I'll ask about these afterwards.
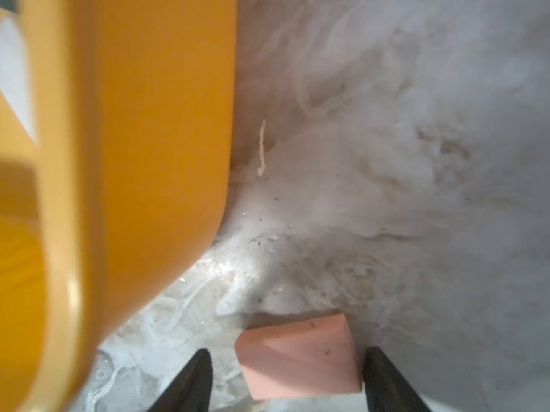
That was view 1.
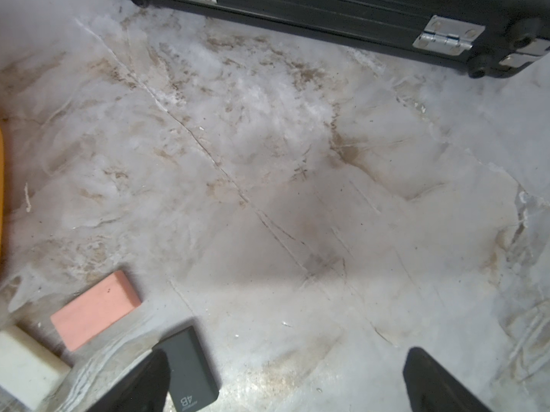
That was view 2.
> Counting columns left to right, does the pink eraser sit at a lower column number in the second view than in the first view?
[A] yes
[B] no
[A] yes
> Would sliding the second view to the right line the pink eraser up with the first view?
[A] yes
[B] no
[A] yes
